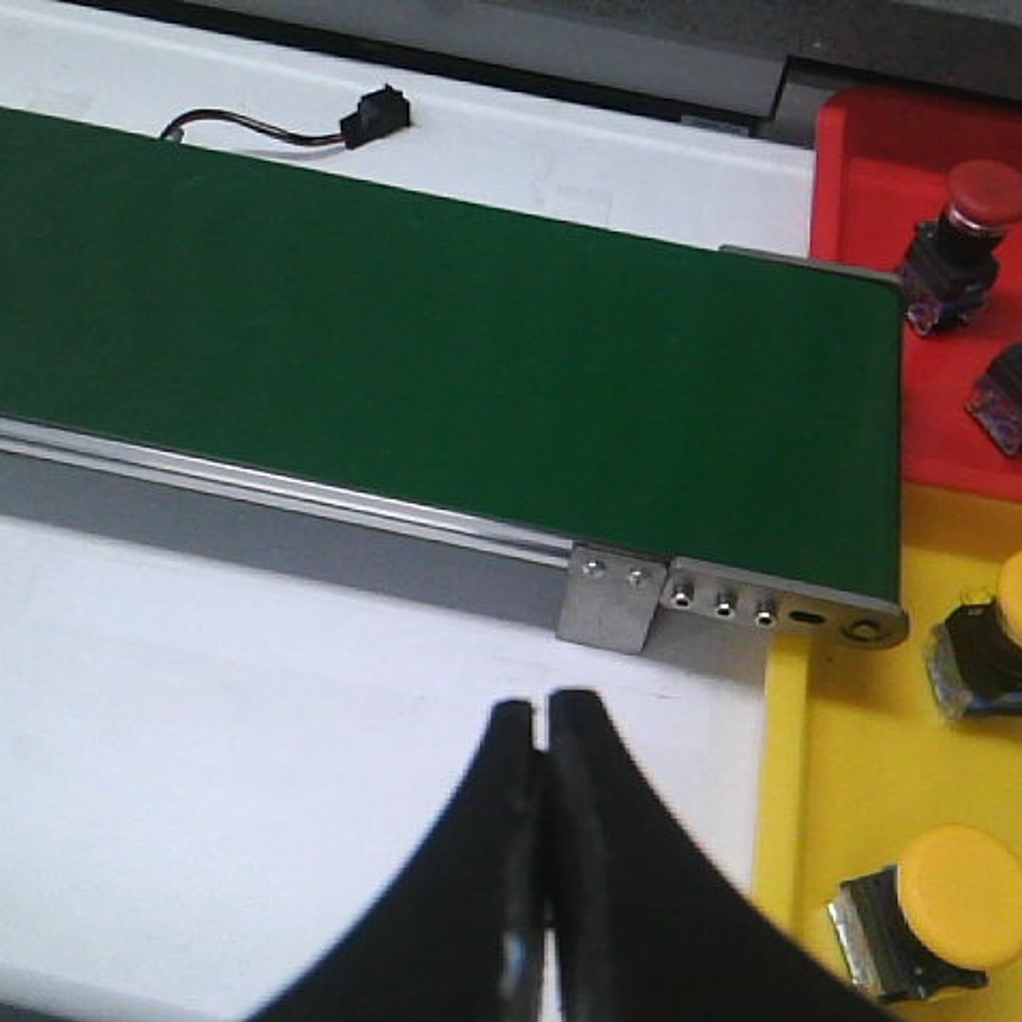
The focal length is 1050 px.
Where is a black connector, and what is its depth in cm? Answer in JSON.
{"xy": [384, 112], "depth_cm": 55.7}
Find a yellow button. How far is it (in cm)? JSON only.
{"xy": [965, 894], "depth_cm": 29.0}
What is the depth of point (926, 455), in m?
0.47
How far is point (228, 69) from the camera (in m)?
0.58
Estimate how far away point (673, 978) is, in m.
0.06
